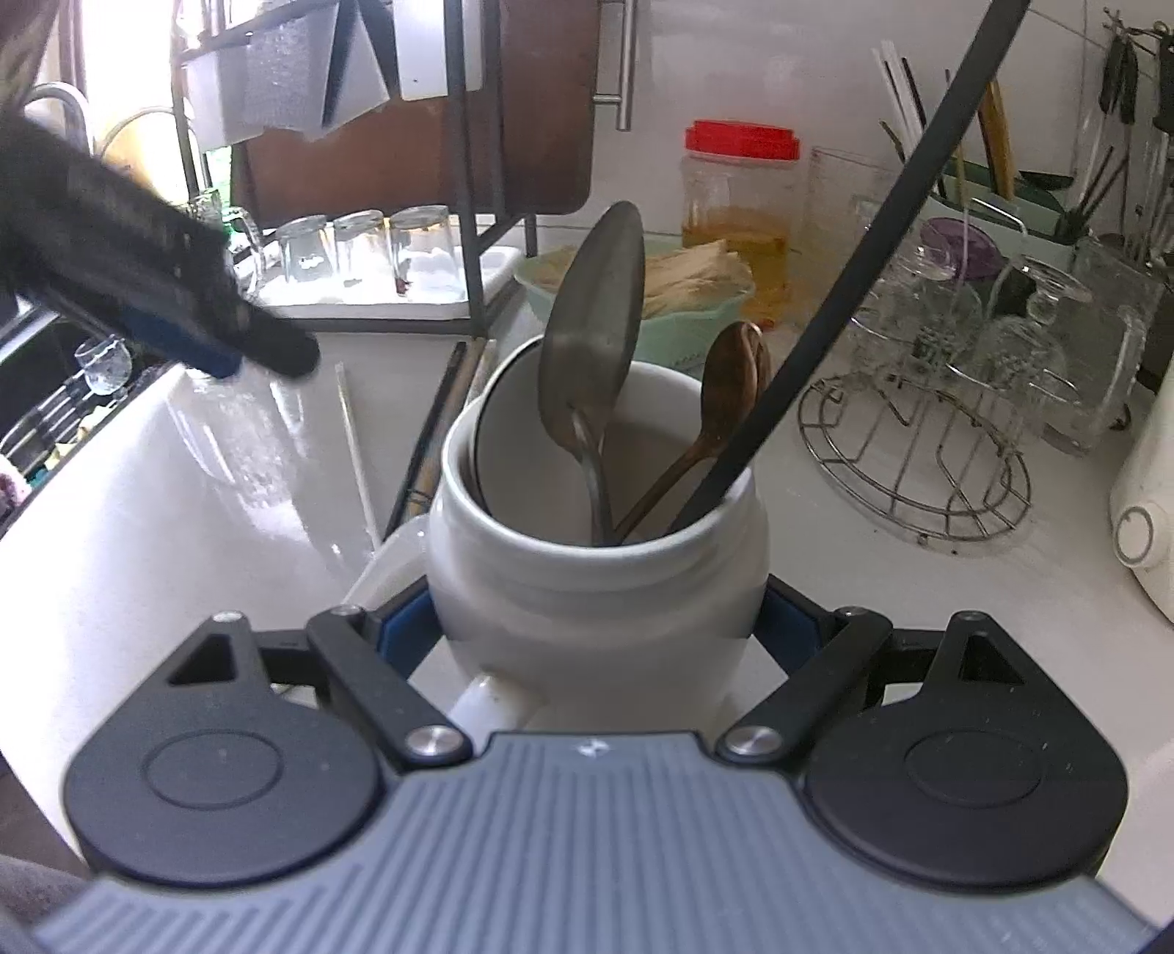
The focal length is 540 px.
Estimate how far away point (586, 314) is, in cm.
10.3
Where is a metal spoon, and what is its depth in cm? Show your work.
Pixel: (588, 343)
Edges: (539, 364), (627, 375)
Apparent size = √((627 - 539)² + (375 - 364)²) = 89 px
Physical size ≈ 1.7 cm
Distance = focal length · physical size / apparent size = 540 · 1.7 / 89 = 10.3 cm
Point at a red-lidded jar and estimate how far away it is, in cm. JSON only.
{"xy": [739, 170], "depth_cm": 35.5}
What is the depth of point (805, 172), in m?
0.366
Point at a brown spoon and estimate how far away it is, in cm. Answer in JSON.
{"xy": [731, 389], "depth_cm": 10.5}
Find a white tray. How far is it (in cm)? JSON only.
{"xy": [312, 299], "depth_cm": 46.2}
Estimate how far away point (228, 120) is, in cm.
32.0
